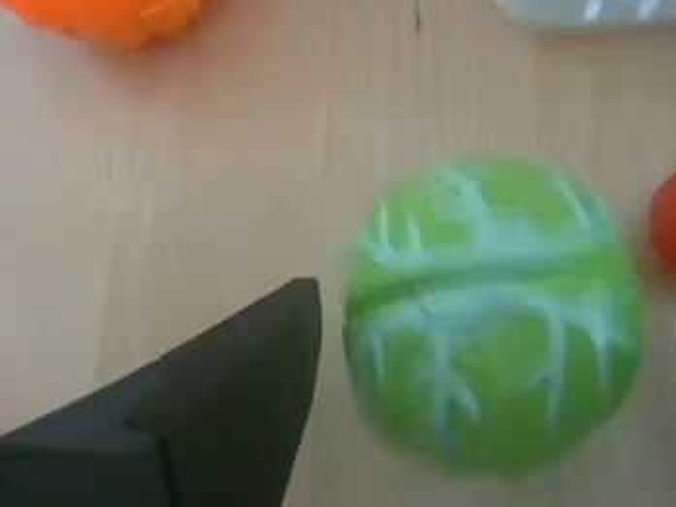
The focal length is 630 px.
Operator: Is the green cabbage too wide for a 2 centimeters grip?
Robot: Yes
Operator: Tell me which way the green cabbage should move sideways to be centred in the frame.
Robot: left
